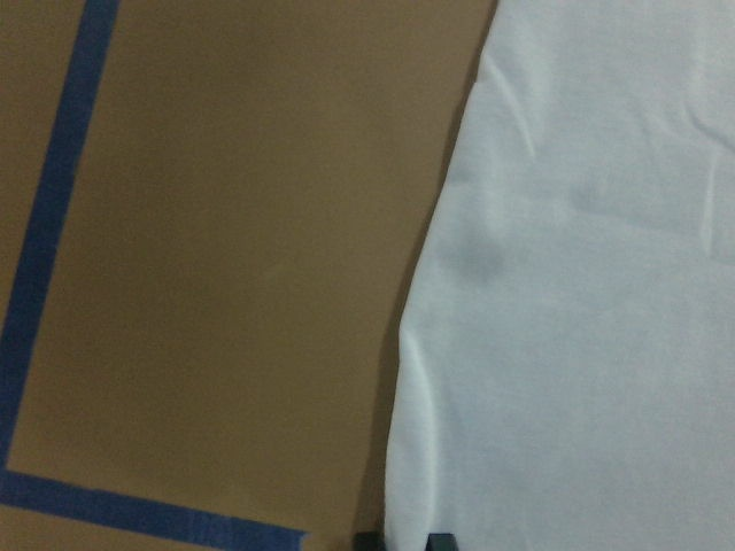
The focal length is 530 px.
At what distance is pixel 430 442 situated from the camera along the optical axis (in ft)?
0.529

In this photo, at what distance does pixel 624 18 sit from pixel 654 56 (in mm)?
15

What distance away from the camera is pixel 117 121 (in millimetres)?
160

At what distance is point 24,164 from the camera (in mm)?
159

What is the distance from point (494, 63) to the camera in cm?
16.5

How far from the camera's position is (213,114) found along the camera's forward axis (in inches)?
6.36

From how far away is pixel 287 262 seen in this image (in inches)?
6.35

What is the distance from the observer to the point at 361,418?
0.161 meters

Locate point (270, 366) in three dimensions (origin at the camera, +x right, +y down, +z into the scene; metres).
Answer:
(-0.029, 0.026, 0.160)

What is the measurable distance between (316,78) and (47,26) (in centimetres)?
8.2

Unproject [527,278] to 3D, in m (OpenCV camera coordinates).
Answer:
(0.049, 0.000, 0.164)

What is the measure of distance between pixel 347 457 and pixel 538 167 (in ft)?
0.347

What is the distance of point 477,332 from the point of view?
0.536ft

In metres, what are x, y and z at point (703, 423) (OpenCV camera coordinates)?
(0.103, 0.045, 0.164)

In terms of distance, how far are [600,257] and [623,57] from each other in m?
0.063

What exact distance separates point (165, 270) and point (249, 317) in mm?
29

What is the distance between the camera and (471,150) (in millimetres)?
164

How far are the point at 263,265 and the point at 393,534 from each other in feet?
0.294
